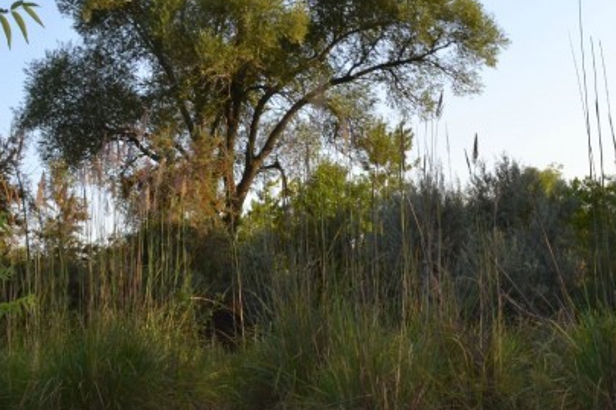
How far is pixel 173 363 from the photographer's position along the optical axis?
20.4ft

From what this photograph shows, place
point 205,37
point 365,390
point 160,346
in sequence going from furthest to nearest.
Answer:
point 205,37 > point 160,346 > point 365,390

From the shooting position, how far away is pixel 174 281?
732cm

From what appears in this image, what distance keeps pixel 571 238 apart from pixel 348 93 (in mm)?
12459

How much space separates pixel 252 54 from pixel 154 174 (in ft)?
41.7

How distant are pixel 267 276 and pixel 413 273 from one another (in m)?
2.69

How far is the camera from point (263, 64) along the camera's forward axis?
20.9m

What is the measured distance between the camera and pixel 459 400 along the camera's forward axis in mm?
5166

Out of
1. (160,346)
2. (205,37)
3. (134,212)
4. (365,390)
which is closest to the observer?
(365,390)

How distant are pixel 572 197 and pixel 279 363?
6337 millimetres

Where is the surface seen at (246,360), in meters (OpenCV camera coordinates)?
(-0.36, 0.92, 6.05)

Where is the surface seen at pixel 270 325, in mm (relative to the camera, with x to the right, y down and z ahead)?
(-226, 727, 6191)

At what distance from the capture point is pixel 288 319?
6.00m

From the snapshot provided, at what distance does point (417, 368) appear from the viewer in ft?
16.8

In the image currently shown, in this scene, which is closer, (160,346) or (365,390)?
(365,390)

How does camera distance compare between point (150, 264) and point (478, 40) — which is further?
point (478, 40)

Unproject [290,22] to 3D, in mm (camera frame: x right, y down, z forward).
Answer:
(-352, -3664, 20261)

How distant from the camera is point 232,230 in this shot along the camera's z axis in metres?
12.1

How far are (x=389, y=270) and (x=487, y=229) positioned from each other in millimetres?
3166

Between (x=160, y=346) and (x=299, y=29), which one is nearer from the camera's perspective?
(x=160, y=346)

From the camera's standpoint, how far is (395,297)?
20.4 ft

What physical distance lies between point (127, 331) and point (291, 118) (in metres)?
15.7

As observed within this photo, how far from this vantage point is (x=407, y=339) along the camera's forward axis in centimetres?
539
